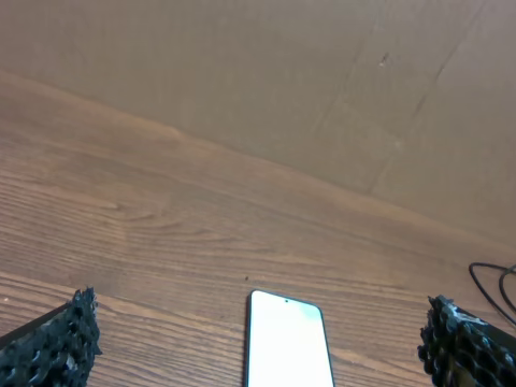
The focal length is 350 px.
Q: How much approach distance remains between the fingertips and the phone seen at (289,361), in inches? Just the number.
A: 4.9
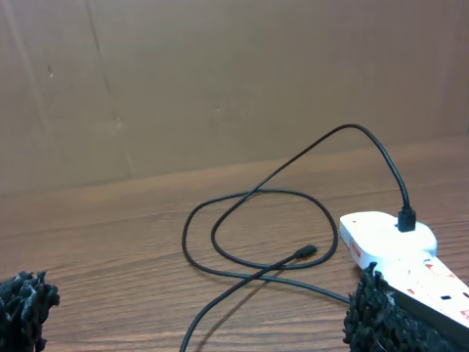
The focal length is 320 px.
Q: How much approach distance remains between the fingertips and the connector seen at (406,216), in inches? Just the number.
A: 6.7
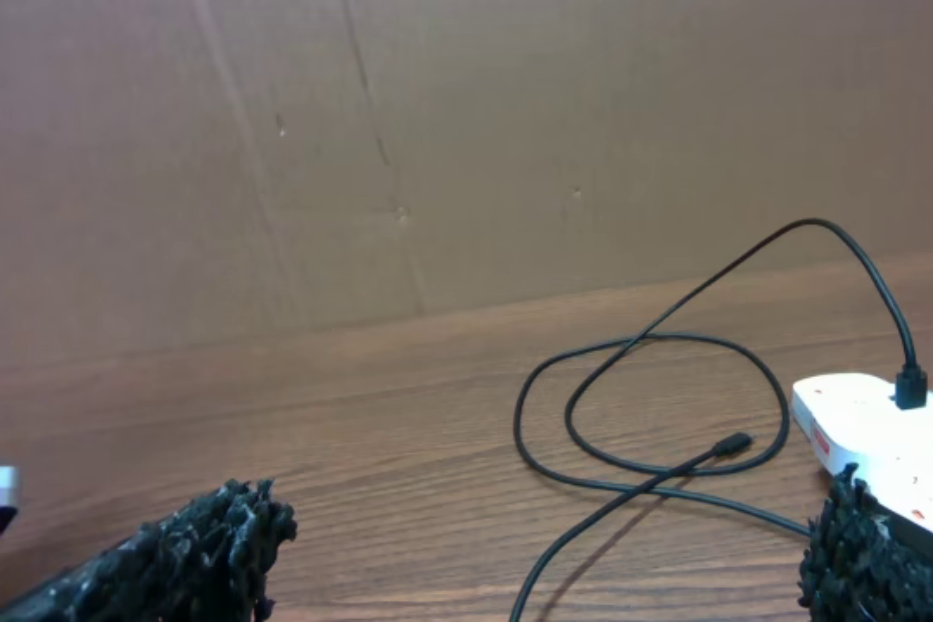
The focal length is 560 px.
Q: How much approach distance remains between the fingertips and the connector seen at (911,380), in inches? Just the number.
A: 6.7
